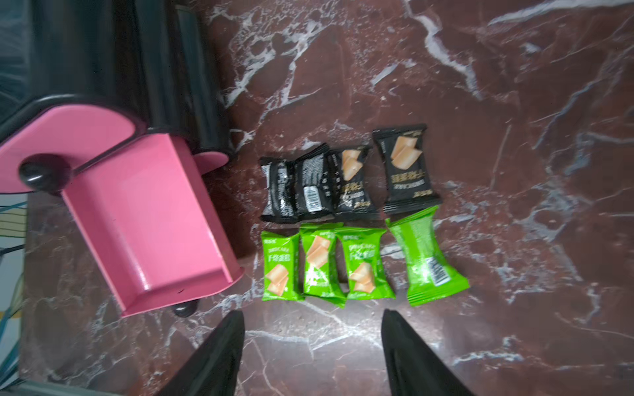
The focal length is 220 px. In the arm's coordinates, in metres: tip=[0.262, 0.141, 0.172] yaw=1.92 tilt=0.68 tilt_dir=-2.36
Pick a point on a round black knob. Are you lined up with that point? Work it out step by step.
Round black knob: pixel (183, 310)
Where the gripper would land, going straight down: (357, 269)
Offset right in the image ≈ -0.204 m
Offset up in the image ≈ -0.054 m
Image right, in the arm's axes = (cos(yaw), sin(yaw)) = (cos(1.92), sin(1.92)) = (-0.342, 0.940)
Image up, in the arm's axes = (-sin(yaw), cos(yaw)) = (-0.940, -0.342)
Move = offset right · image right + offset up · image up = -0.204 · (-0.342, 0.940) + (-0.054) · (-0.940, -0.342) = (0.121, -0.173) m
Target = tip + move = (0.262, 0.141) + (0.121, -0.173) = (0.383, -0.032) m
Distance to move = √(0.121² + (-0.173)²) = 0.211 m
Lined up (within 0.02 m)? 0.211 ≥ 0.02, so no
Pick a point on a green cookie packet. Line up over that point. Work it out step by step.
Green cookie packet: pixel (280, 246)
Where the gripper would land, going straight down: (357, 269)
Offset right in the image ≈ -0.090 m
Offset up in the image ≈ 0.018 m
Image right, in the arm's axes = (cos(yaw), sin(yaw)) = (cos(1.92), sin(1.92)) = (-0.342, 0.940)
Image up, in the arm's axes = (-sin(yaw), cos(yaw)) = (-0.940, -0.342)
Move = offset right · image right + offset up · image up = -0.090 · (-0.342, 0.940) + 0.018 · (-0.940, -0.342) = (0.014, -0.091) m
Target = tip + move = (0.262, 0.141) + (0.014, -0.091) = (0.276, 0.050) m
Distance to move = √(0.014² + (-0.091)²) = 0.092 m
Lined up already (within 0.02 m)? 0.092 ≥ 0.02, so no
